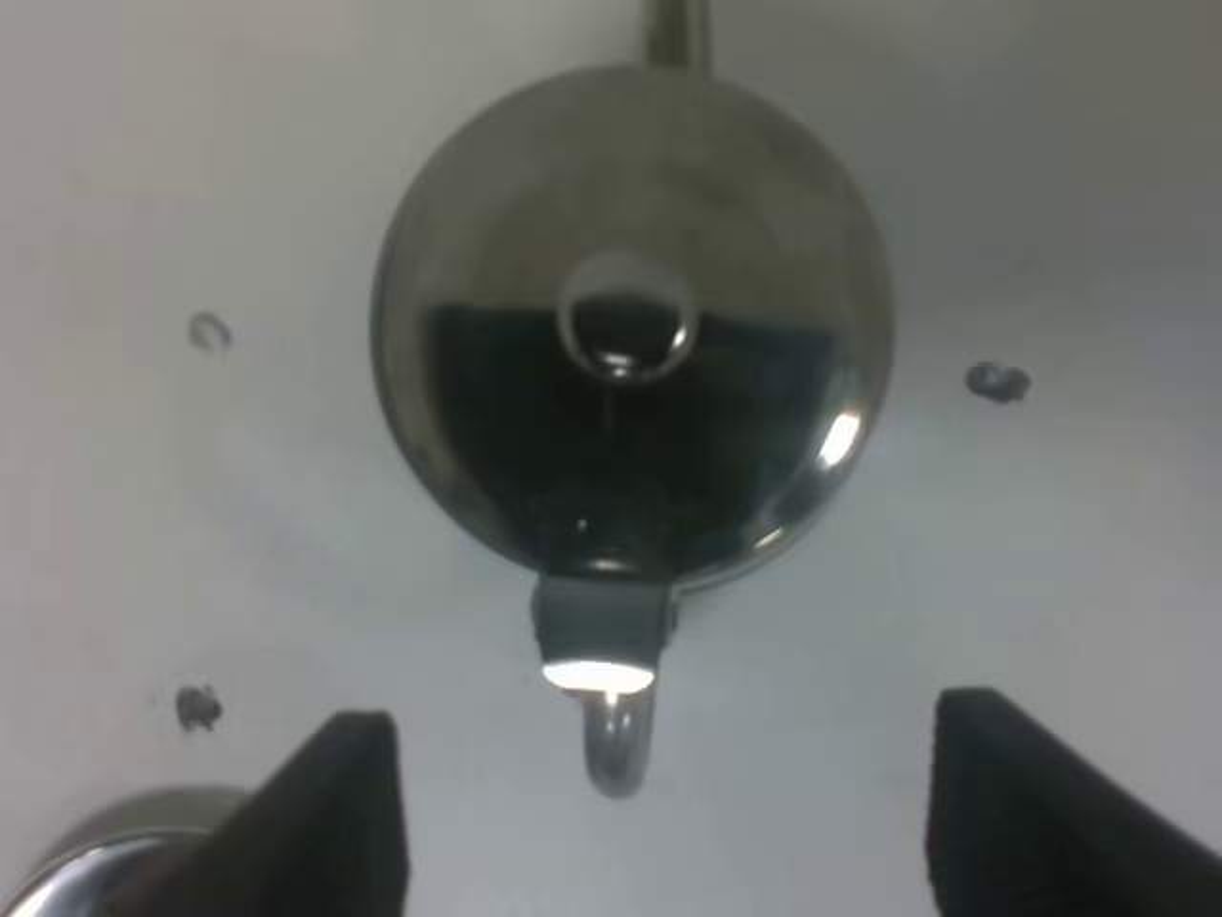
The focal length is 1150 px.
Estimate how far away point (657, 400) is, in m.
0.150
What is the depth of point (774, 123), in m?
0.158
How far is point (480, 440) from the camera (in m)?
0.155
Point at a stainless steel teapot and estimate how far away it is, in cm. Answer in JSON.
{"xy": [634, 295], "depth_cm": 14.6}
